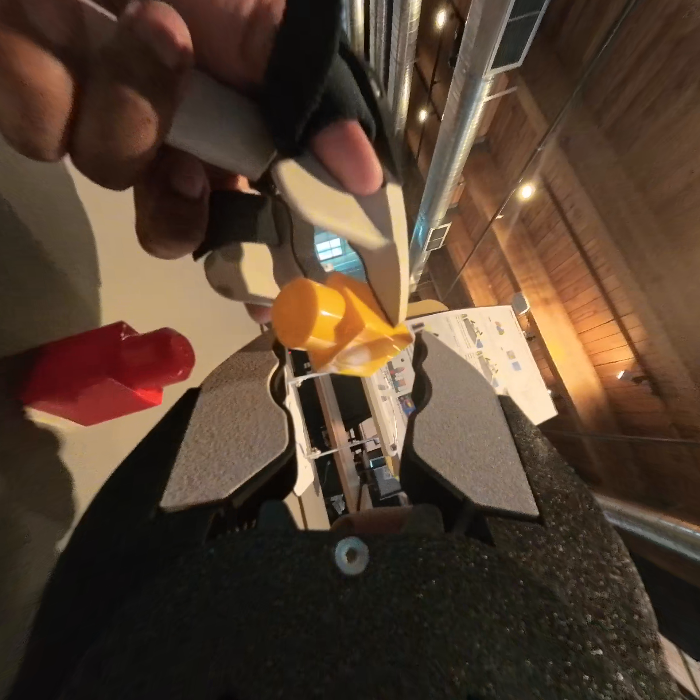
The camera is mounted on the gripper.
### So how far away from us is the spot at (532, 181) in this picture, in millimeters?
3267 millimeters

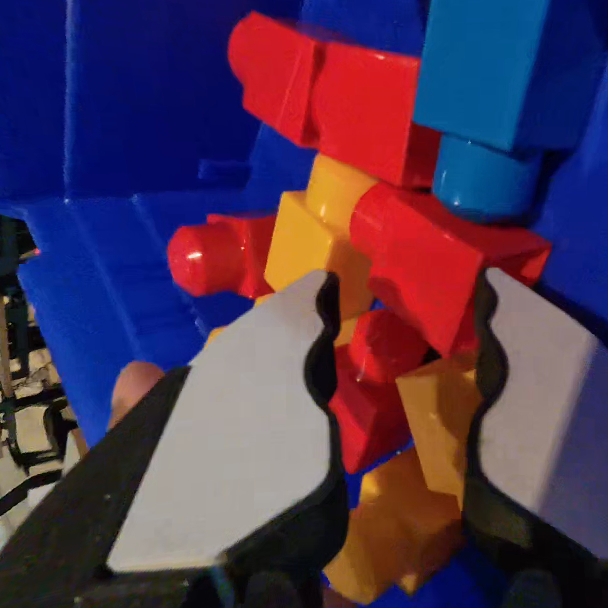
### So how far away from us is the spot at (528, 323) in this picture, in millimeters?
99 millimeters

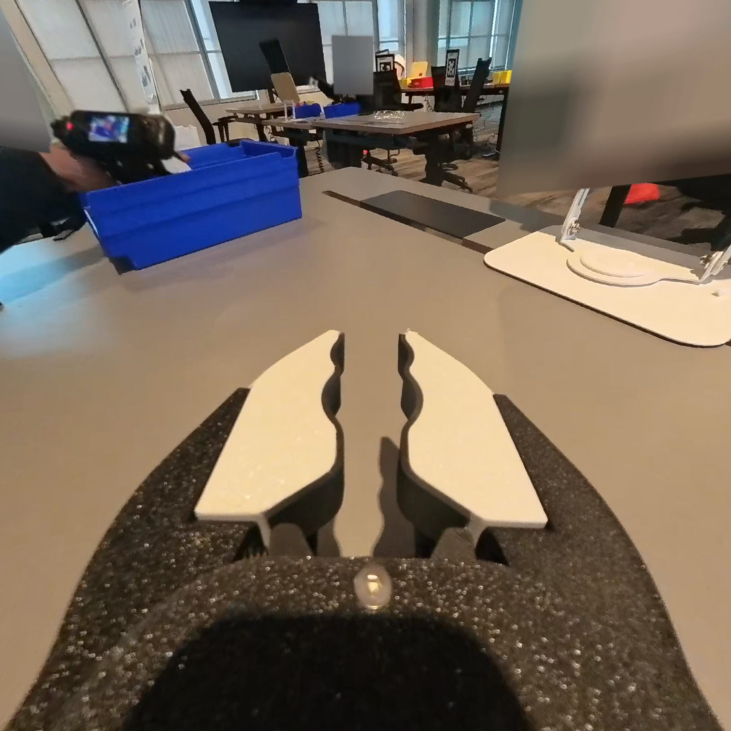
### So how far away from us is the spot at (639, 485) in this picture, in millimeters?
177 millimeters

